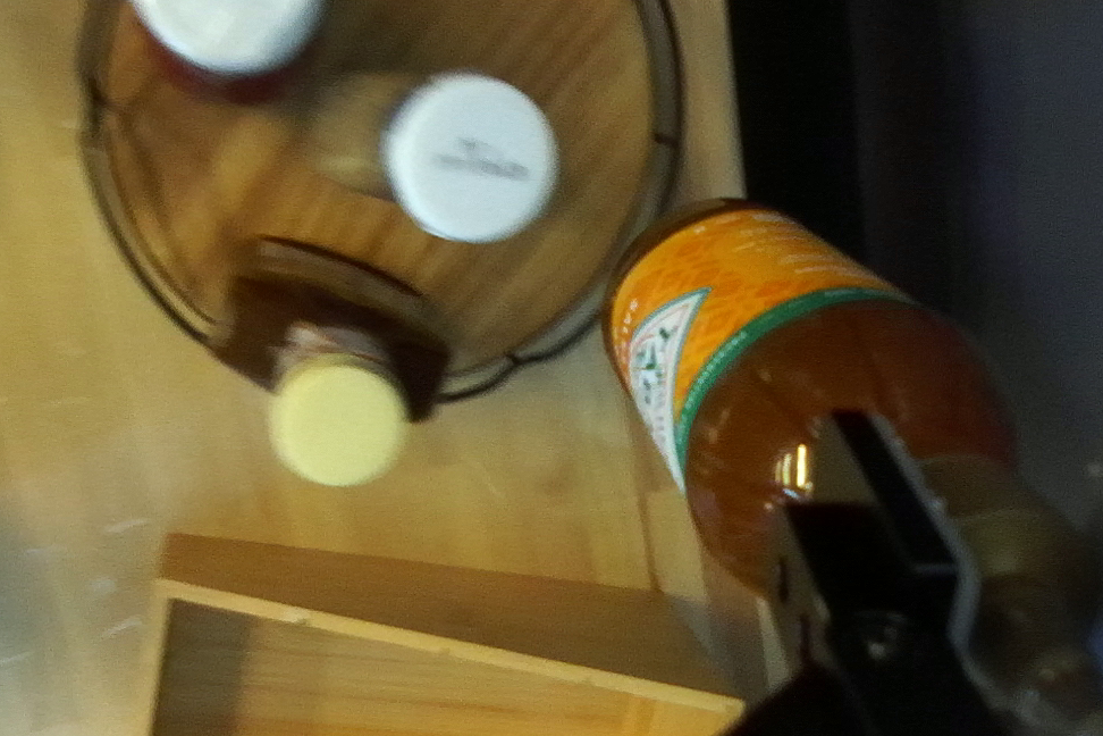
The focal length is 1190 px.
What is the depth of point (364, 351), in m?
0.338
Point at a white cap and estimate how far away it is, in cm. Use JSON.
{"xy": [465, 152], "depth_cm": 29.8}
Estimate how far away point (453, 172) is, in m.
0.298
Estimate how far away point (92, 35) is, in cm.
48.5
